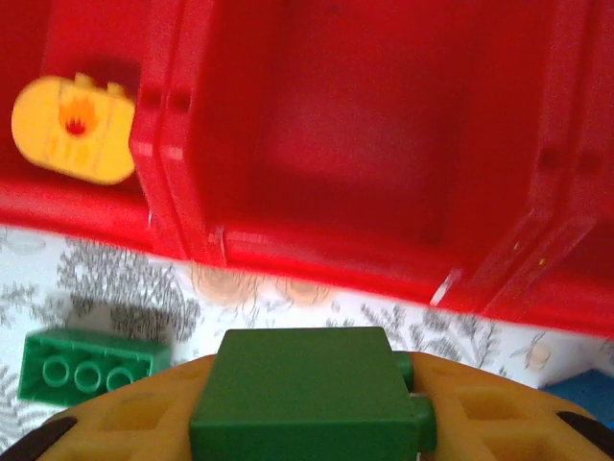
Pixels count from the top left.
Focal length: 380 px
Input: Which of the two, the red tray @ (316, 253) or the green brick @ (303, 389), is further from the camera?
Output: The red tray is farther.
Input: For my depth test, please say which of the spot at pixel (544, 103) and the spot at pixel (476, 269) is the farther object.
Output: I think the spot at pixel (476, 269).
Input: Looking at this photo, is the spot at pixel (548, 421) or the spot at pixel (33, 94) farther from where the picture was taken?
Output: The spot at pixel (33, 94) is the farther one.
